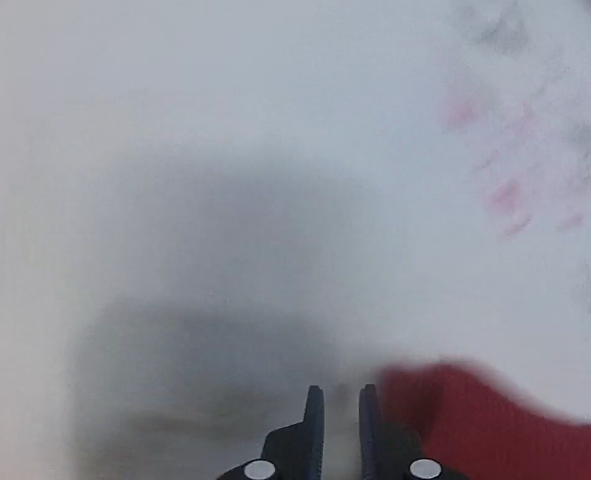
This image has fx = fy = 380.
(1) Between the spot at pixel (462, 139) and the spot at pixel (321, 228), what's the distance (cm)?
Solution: My estimate is 12.6 cm.
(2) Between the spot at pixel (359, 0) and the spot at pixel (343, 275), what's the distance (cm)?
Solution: My estimate is 21.0 cm.
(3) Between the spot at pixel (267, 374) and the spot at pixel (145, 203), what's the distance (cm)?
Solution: My estimate is 8.3 cm.
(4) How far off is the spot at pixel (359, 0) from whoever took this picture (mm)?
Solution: 240 mm, roughly.
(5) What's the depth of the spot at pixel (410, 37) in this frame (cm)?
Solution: Estimated at 24.4 cm.
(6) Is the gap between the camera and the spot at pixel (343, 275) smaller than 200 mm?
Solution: Yes.
